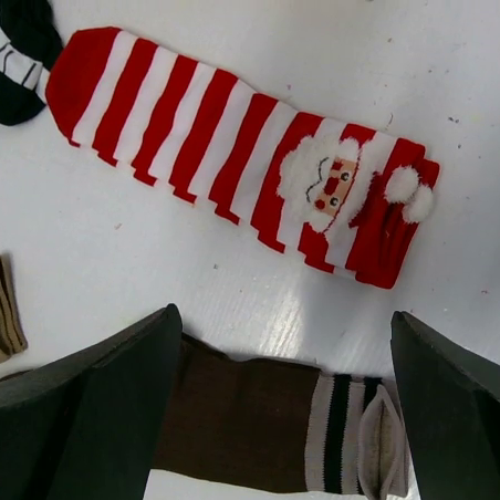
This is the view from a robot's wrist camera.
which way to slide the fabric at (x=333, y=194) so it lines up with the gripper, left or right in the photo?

left

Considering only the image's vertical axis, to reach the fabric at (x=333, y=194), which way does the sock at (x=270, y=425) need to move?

up

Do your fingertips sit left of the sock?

no

